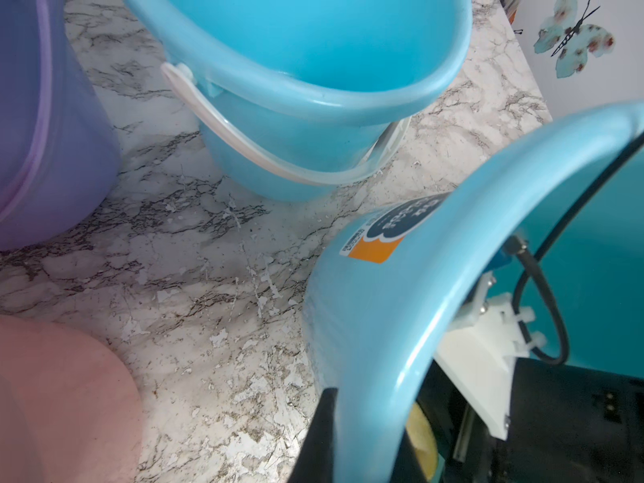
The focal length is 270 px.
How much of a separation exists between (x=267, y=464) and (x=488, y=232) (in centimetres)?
27.2

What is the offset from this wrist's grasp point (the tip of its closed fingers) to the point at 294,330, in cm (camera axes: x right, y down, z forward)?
(-3.6, 3.1, 17.8)

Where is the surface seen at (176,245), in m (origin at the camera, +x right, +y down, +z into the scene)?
(-0.132, 0.004, 0.267)

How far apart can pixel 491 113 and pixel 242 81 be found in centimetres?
45.8

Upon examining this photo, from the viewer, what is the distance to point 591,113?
6.9 cm

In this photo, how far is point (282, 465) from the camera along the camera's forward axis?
0.794 feet

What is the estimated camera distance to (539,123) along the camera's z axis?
450mm

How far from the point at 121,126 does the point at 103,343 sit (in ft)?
0.610

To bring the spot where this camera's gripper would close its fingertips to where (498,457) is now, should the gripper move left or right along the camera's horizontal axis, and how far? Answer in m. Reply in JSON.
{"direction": "right", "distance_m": 0.069}

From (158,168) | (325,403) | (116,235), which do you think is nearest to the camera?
(325,403)

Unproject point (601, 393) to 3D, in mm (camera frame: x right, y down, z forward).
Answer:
(120, 61, 103)

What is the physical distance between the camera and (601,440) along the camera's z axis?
0.094m

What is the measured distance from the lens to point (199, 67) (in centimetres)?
12.1

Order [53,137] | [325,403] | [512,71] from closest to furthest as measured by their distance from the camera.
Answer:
[325,403], [53,137], [512,71]

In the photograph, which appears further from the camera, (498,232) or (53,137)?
(53,137)

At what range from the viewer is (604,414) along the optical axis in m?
0.098

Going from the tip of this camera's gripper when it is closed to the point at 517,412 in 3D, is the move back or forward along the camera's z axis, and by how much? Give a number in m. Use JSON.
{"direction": "forward", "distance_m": 0.020}

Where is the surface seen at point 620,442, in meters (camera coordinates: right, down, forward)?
(0.116, 0.073, 0.091)

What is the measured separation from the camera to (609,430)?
0.094 metres

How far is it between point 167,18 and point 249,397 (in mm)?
252

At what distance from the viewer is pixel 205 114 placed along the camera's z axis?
13.5 centimetres

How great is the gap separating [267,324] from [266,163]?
0.162m

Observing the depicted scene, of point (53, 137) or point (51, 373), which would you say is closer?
point (53, 137)

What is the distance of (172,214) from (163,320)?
0.298 feet

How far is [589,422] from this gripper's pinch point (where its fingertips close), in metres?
0.101

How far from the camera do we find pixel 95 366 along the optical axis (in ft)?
0.726
